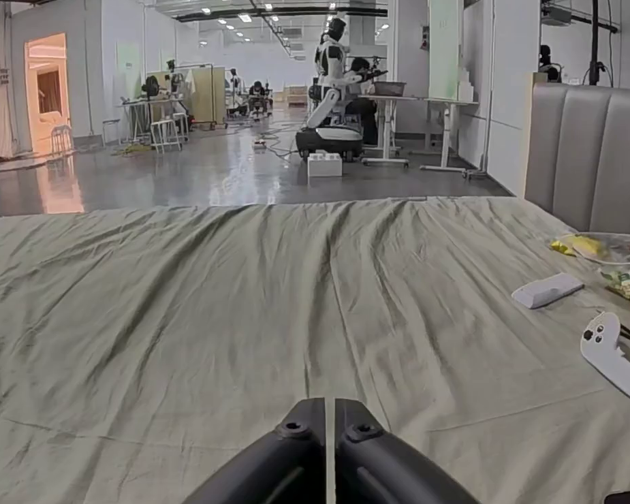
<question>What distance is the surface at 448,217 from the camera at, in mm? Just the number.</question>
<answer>903</answer>
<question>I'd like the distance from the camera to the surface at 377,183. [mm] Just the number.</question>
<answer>3282</answer>
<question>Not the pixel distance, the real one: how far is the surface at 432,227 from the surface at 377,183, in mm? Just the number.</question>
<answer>2511</answer>
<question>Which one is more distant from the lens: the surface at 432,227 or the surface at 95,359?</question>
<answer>surface at 432,227</answer>
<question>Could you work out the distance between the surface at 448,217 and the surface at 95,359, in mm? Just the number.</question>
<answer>798</answer>
